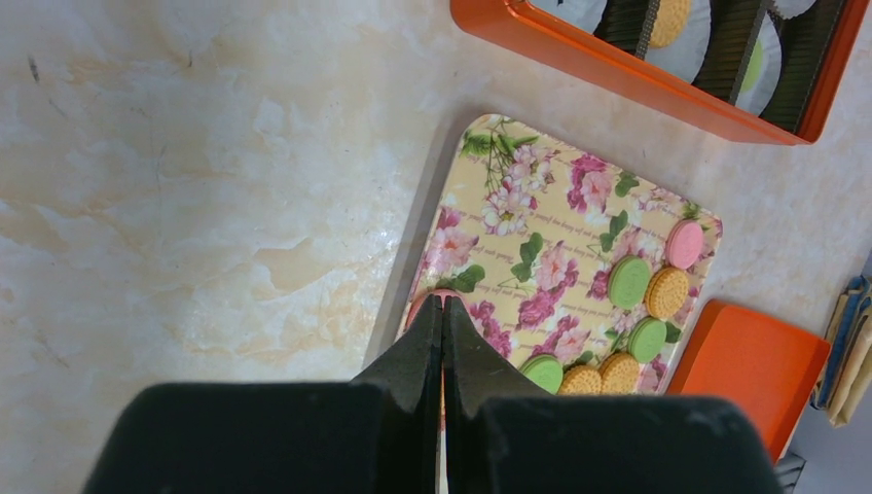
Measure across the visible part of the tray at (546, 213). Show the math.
True size ≈ 15.6 cm
Edge pixels: (533, 354), (600, 158)
Size in pixels = sqrt((600 - 533)^2 + (354 - 158)^2) = 207 px
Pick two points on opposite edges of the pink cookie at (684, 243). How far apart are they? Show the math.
True size ≈ 4.4 cm
Edge pixels: (675, 267), (694, 221)
Size in pixels = sqrt((694 - 675)^2 + (267 - 221)^2) = 50 px
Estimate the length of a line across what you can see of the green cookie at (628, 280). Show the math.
True size ≈ 4.4 cm
Edge pixels: (619, 307), (637, 257)
Size in pixels = sqrt((637 - 619)^2 + (307 - 257)^2) = 53 px
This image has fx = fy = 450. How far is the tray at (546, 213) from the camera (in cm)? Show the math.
Distance = focal length * true size / size in pixels = 450 * 15.6 / 207 = 33.9 cm
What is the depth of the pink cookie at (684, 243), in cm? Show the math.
Distance = focal length * true size / size in pixels = 450 * 4.4 / 50 = 39.6 cm
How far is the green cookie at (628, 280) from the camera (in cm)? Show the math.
Distance = focal length * true size / size in pixels = 450 * 4.4 / 53 = 37.4 cm
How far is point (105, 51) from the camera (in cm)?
18.5
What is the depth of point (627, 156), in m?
0.346
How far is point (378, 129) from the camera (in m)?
0.249
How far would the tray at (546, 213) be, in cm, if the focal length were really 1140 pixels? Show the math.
Distance = focal length * true size / size in pixels = 1140 * 15.6 / 207 = 85.9 cm
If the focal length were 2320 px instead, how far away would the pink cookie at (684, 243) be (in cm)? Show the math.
Distance = focal length * true size / size in pixels = 2320 * 4.4 / 50 = 204.2 cm
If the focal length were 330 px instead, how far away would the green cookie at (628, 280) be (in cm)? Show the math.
Distance = focal length * true size / size in pixels = 330 * 4.4 / 53 = 27.4 cm
